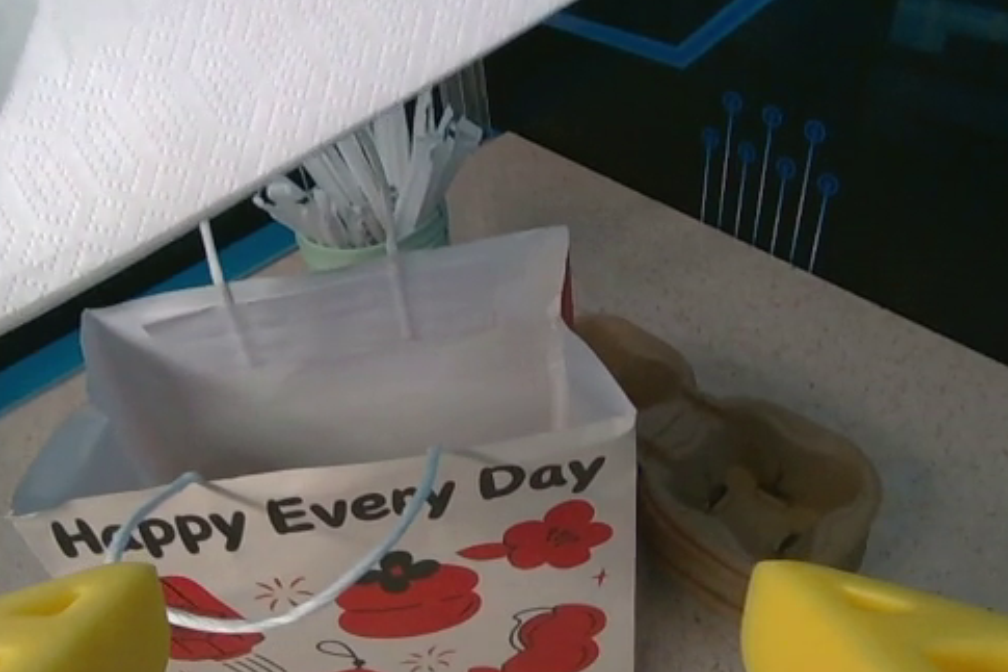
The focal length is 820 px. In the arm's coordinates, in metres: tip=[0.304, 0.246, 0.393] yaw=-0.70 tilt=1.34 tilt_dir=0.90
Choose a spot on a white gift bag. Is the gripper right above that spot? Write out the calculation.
White gift bag: pixel (449, 643)
Spot straight below the gripper: below the picture
Offset right in the picture ~ -0.031 m
Offset up in the picture ~ 0.118 m
Picture right, in the arm's axes = (cos(yaw), sin(yaw)) = (cos(-0.70), sin(-0.70)) = (0.765, -0.644)
Picture up, in the arm's axes = (-sin(yaw), cos(yaw)) = (0.644, 0.765)
Move = offset right * picture right + offset up * picture up = -0.031 * (0.765, -0.644) + 0.118 * (0.644, 0.765) = (0.052, 0.110) m
New position = tip + move = (0.304, 0.246) + (0.052, 0.110) = (0.356, 0.356) m
Distance to move = sqrt(0.052**2 + 0.110**2) = 0.122 m
Lined up (within 0.02 m)? 0.122 >= 0.02, so no
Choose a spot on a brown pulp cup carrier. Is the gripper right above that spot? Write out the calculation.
Brown pulp cup carrier: pixel (745, 483)
Spot straight below the gripper: below the picture
Offset right in the picture ~ 0.131 m
Offset up in the picture ~ 0.245 m
Picture right, in the arm's axes = (cos(yaw), sin(yaw)) = (cos(-0.70), sin(-0.70)) = (0.765, -0.644)
Picture up, in the arm's axes = (-sin(yaw), cos(yaw)) = (0.644, 0.765)
Move = offset right * picture right + offset up * picture up = 0.131 * (0.765, -0.644) + 0.245 * (0.644, 0.765) = (0.258, 0.103) m
New position = tip + move = (0.304, 0.246) + (0.258, 0.103) = (0.562, 0.349) m
Distance to move = sqrt(0.258**2 + 0.103**2) = 0.278 m
Lined up (within 0.02 m)? 0.278 >= 0.02, so no
